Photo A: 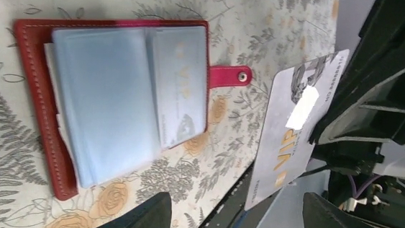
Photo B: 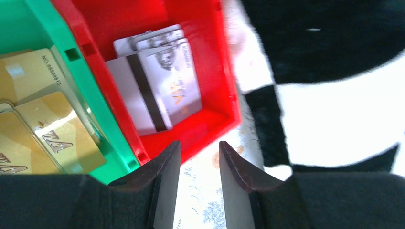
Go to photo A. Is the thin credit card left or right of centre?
right
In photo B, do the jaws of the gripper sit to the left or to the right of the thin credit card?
right
